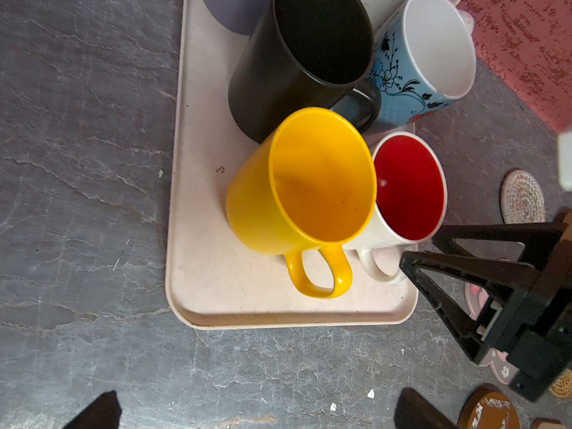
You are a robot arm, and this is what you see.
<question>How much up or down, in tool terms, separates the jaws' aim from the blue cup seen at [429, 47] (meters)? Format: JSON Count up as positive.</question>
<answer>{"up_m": 0.119}</answer>
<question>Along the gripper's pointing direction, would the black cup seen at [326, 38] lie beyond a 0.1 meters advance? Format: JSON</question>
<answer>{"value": true}</answer>
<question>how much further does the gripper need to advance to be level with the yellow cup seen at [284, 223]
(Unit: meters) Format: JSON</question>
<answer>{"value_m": 0.090}</answer>
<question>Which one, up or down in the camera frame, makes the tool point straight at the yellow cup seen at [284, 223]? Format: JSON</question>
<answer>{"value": "up"}</answer>
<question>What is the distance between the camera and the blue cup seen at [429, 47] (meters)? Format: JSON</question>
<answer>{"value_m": 0.232}</answer>
